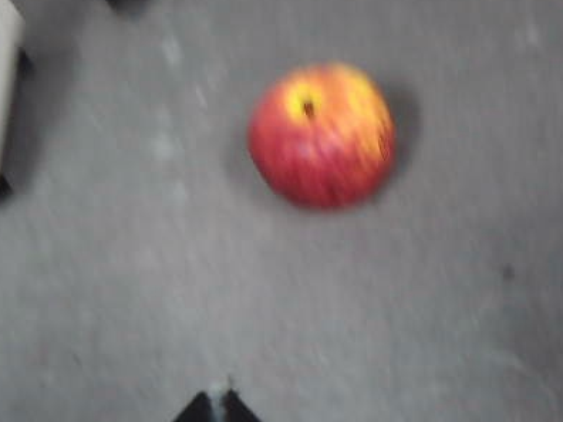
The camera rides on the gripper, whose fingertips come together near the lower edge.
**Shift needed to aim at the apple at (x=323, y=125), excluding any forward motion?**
Slide 54 millimetres to the right and 30 millimetres up.

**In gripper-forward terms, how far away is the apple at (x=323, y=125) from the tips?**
The apple at (x=323, y=125): 217 millimetres.

